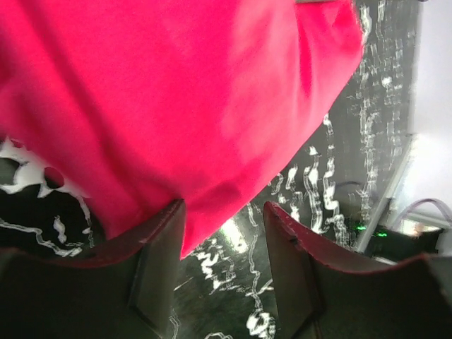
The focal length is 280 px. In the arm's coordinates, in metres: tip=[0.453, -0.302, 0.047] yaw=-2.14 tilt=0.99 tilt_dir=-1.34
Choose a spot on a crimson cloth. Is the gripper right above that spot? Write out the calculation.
Crimson cloth: at (157, 102)
Where the gripper would land: (213, 204)
Offset right in the picture: about -0.033 m
Offset up in the picture: about 0.055 m
Picture right, in the arm's axes = (cos(yaw), sin(yaw)) = (cos(-2.14), sin(-2.14)) = (-0.539, -0.842)
Picture up, in the arm's axes = (-sin(yaw), cos(yaw)) = (0.842, -0.539)
Move = offset right * picture right + offset up * picture up = -0.033 * (-0.539, -0.842) + 0.055 * (0.842, -0.539) = (0.064, -0.002) m
Target = tip + move = (0.453, -0.302) + (0.064, -0.002) = (0.517, -0.304) m
Length of the move = sqrt(0.064^2 + (-0.002)^2) = 0.064 m
Lined up (within 0.02 m)? 0.064 >= 0.02, so no
